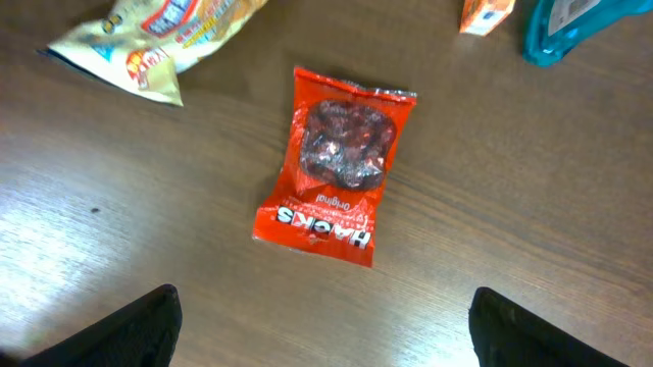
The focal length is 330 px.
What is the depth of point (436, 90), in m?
0.312
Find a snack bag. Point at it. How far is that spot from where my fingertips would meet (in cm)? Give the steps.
Where the fingertips would meet: at (322, 304), depth ≈ 9.5 cm
Snack bag: at (316, 217), depth ≈ 30.0 cm
Forward = object depth - fingertip depth = 30.0 - 9.5 = 20.5 cm
Right of the fingertips ≈ -0.6 cm
Down from the fingertips ≈ -0.3 cm
Total distance = √(forward² + right² + down²) = √(20.5² + (-0.6)² + (-0.3)²) = 20.5 cm
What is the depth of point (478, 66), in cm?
30.9
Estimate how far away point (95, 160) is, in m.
0.338
